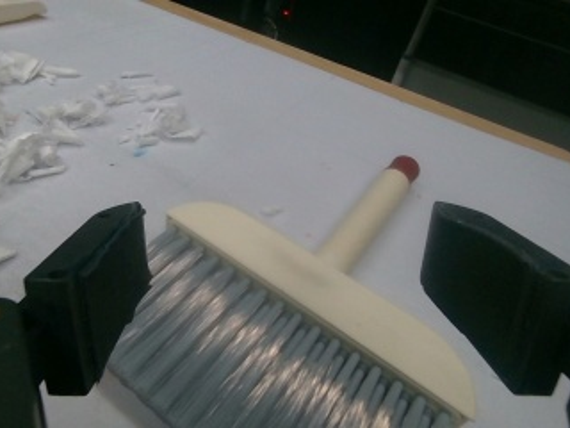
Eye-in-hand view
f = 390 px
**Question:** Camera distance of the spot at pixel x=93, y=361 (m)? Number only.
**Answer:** 0.066

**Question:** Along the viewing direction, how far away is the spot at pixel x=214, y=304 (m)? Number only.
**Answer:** 0.170

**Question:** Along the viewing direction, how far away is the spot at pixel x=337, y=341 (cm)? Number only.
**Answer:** 16.9

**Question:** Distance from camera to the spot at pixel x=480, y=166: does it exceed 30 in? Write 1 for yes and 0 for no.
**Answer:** 0

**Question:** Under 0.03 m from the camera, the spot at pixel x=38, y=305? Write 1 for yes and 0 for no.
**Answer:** 0

